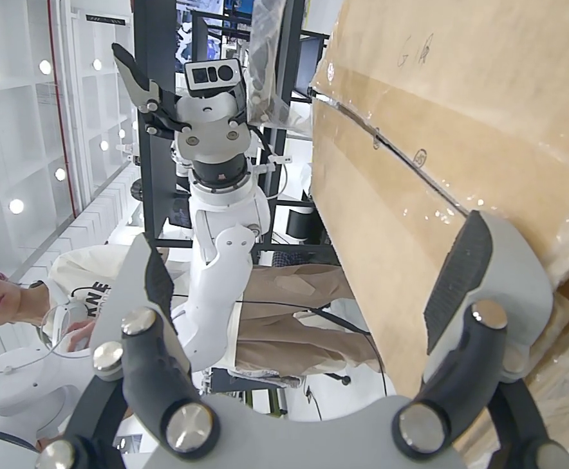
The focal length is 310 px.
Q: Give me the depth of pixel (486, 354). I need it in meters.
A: 0.064
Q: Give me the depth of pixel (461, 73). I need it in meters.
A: 0.114
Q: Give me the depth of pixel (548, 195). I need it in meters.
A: 0.076
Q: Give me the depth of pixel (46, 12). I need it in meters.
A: 4.285
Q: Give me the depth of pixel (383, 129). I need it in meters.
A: 0.183
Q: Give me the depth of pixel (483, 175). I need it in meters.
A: 0.102
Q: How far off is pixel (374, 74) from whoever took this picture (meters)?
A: 0.195
